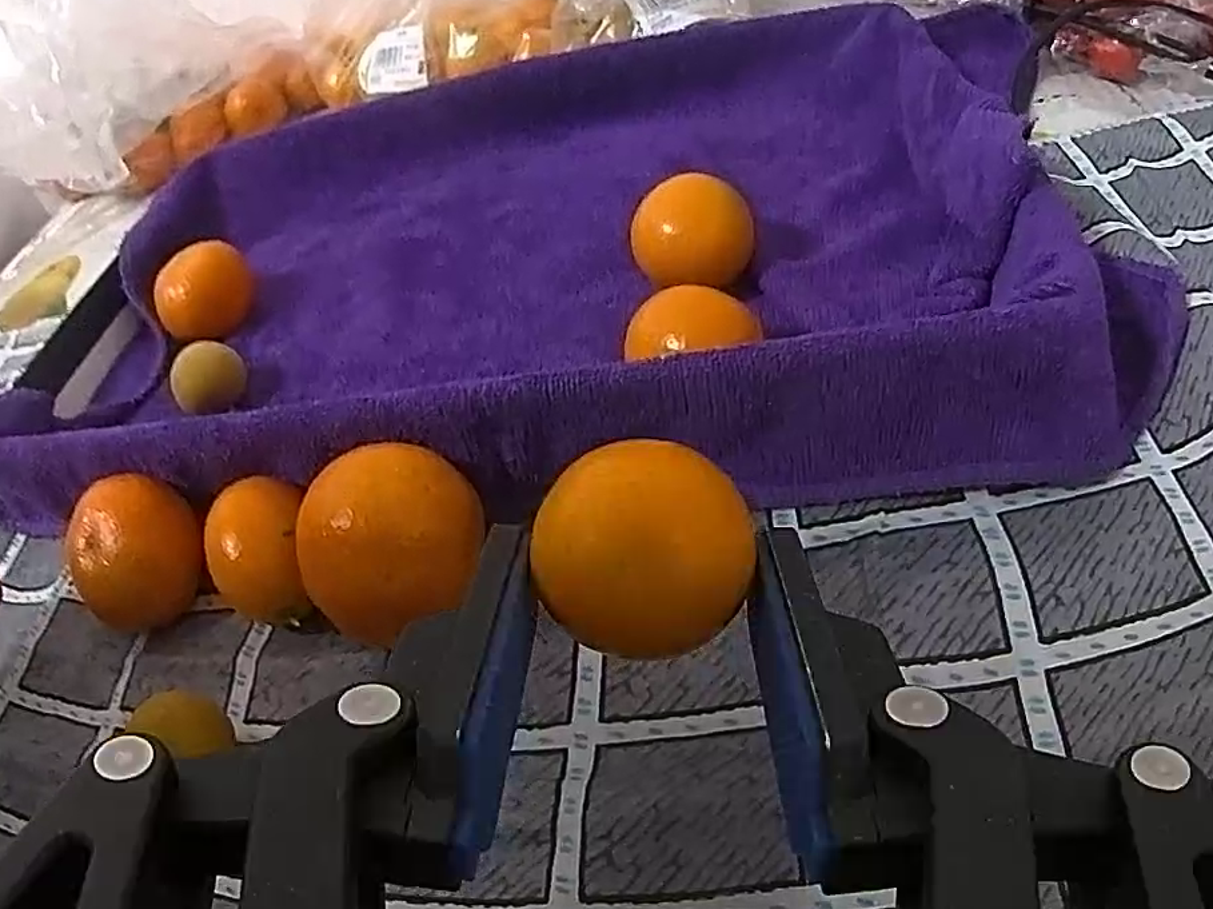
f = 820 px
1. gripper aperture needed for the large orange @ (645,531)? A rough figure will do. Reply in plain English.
The real-world width of the large orange @ (645,531) is close to 31 mm.
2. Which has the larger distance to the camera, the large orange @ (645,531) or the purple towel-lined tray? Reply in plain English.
In terms of distance to the camera, between the large orange @ (645,531) and the purple towel-lined tray the larger belongs to the purple towel-lined tray.
